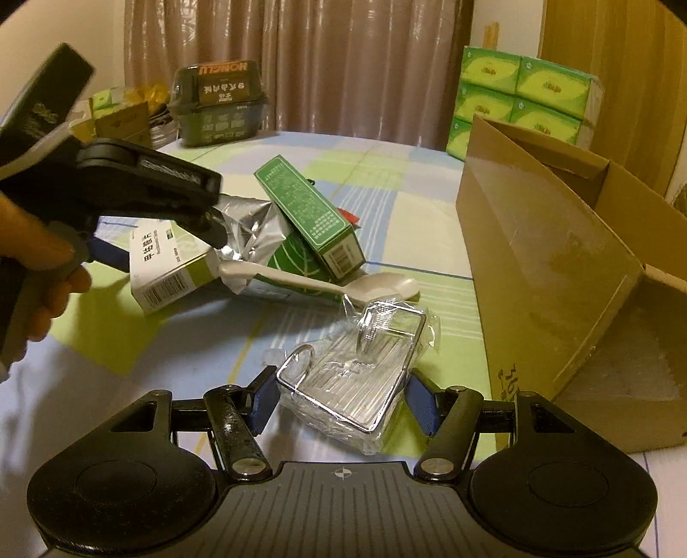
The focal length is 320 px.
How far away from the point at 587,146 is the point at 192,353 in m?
0.64

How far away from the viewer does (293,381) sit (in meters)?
0.13

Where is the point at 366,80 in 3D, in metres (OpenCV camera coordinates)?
(0.109, -0.978, 1.210)

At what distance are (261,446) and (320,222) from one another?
0.495ft

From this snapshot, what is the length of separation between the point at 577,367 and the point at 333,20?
156.4 centimetres

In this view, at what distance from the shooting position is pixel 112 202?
0.13 meters

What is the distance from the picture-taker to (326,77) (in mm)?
1221

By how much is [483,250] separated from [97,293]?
13.41 inches

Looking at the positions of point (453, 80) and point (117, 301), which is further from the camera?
point (453, 80)

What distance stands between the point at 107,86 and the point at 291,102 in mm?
1222

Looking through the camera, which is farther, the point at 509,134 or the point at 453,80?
the point at 453,80

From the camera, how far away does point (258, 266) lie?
0.19m

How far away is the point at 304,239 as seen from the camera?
0.737 ft

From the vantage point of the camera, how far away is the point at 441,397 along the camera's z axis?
0.325 feet

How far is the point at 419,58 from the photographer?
108.1 centimetres

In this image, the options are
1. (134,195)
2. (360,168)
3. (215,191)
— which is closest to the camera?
(134,195)

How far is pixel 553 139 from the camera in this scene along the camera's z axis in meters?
0.30

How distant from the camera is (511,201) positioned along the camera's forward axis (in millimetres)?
189

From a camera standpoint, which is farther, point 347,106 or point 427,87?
point 347,106

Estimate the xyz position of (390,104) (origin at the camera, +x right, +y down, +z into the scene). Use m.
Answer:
(0.216, -0.869, 1.261)

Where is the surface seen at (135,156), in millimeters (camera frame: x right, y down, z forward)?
(-100, -68, 121)

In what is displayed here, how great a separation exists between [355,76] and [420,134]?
1.330 ft

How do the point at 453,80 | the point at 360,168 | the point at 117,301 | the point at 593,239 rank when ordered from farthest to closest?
the point at 453,80
the point at 360,168
the point at 117,301
the point at 593,239
